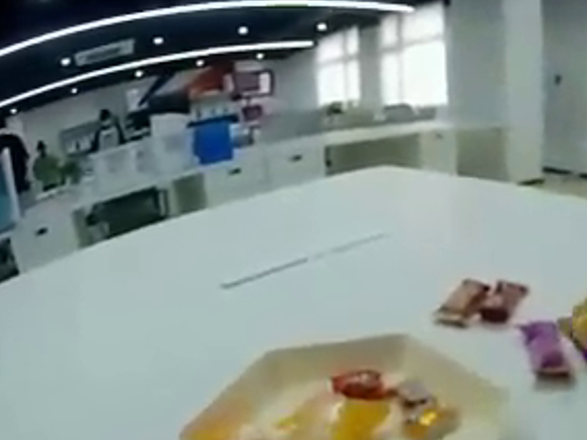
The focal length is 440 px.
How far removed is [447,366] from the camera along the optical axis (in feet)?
0.949

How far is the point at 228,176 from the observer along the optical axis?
2549 mm

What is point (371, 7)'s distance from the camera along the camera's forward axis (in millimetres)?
5760

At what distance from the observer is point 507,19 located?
156.27 inches

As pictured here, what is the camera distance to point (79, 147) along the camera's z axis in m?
6.173

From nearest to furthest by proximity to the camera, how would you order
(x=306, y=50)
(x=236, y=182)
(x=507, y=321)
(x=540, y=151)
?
(x=507, y=321)
(x=236, y=182)
(x=540, y=151)
(x=306, y=50)

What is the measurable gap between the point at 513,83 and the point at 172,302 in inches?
178.82

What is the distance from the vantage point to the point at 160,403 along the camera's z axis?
0.361 metres

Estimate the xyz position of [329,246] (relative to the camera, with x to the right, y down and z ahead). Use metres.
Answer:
(0.058, 0.043, 0.696)

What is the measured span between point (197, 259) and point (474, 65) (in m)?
4.565

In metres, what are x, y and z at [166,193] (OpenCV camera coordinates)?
(-1.032, -0.242, 3.421)

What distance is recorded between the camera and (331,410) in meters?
0.273

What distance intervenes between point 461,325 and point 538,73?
491.4 centimetres

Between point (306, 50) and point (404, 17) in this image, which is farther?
point (306, 50)

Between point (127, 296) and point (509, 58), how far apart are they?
4.556 meters

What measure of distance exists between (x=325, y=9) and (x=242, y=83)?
1.889 meters

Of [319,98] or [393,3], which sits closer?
[393,3]

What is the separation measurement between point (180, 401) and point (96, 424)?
9.0 centimetres

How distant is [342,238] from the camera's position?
2.407 ft

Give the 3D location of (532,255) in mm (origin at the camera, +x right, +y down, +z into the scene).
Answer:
(323, 41, 532)

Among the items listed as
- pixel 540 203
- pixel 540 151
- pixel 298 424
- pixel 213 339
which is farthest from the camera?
pixel 540 151

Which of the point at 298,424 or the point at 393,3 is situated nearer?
the point at 298,424

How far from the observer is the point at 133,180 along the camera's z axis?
239.4cm
